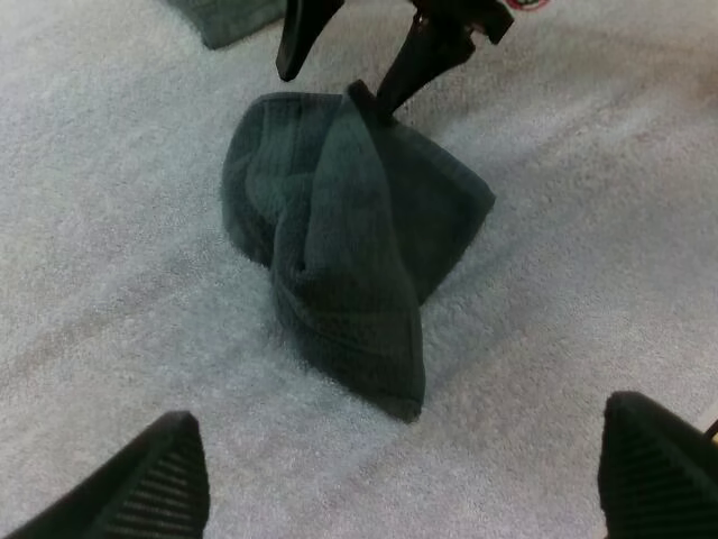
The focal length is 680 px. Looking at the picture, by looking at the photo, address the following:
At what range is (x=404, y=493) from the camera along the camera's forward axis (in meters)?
0.37

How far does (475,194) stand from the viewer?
45.1 cm

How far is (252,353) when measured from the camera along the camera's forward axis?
1.354 feet

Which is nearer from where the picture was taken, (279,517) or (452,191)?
(279,517)

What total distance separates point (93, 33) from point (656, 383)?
51.5cm

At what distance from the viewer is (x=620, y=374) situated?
1.316 feet

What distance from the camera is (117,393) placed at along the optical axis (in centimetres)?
40.0

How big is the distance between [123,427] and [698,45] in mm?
517

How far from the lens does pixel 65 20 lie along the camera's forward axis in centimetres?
59.1

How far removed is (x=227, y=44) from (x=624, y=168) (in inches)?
13.01

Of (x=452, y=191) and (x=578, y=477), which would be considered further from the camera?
(x=452, y=191)

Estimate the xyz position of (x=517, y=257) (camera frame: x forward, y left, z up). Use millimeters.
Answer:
(447, -94, 16)

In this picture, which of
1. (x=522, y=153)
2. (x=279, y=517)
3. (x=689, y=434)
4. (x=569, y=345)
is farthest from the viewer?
(x=522, y=153)

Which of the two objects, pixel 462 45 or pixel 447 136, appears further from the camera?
pixel 447 136

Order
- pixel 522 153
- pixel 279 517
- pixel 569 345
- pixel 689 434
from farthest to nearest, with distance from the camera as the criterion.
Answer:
pixel 522 153 > pixel 569 345 > pixel 279 517 > pixel 689 434

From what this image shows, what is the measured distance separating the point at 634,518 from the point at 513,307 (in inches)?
13.39

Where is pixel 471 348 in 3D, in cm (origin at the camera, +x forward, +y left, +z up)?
(41.1, -5.9, -4.0)

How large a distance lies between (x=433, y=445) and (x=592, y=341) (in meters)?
0.12

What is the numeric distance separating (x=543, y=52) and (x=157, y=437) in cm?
53.6

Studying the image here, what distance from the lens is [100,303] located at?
434mm

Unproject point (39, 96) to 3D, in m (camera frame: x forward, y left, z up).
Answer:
(0.540, 0.262, 0.146)

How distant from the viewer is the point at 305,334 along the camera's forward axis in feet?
1.27

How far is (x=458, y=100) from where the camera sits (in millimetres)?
528
